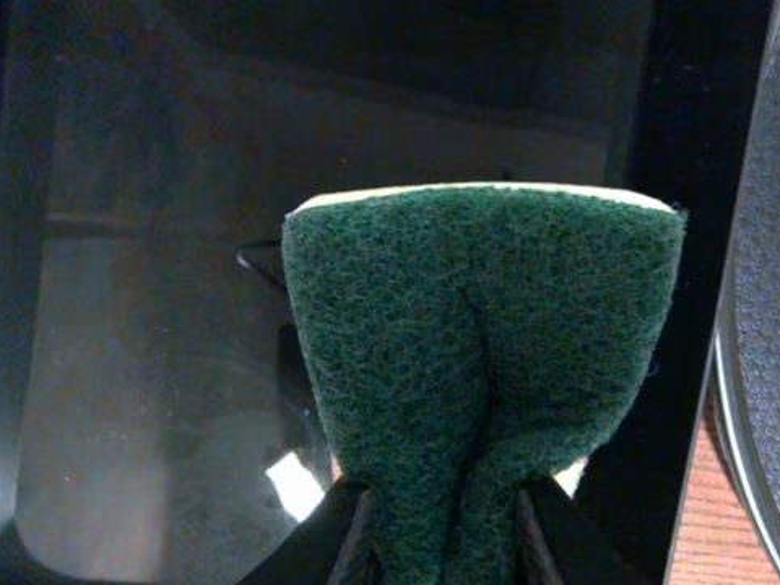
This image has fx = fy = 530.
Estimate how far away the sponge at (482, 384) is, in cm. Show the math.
Actual span ≈ 5.4 cm
Edges: (312, 384), (639, 384)
Apparent span = 639 - 312 = 327 px
Depth = focal length · actual span / apparent span = 530 · 5.4 / 327 = 8.8 cm
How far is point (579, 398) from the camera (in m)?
0.087
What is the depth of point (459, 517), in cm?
8.7
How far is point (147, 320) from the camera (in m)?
0.143
